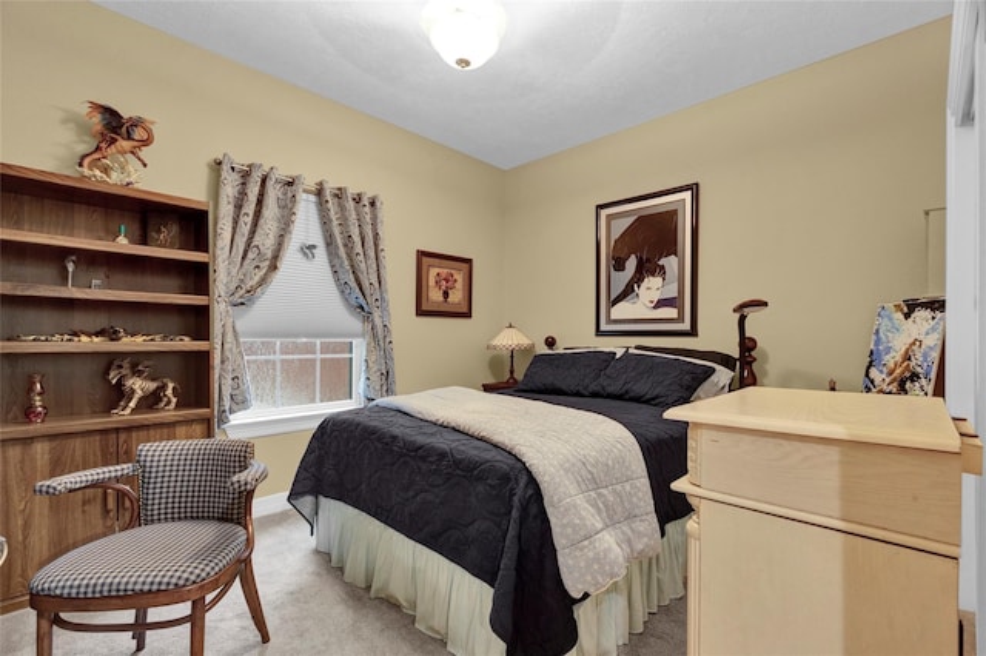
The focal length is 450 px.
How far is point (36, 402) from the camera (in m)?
2.07
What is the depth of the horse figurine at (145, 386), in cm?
235.0
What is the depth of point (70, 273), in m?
2.22
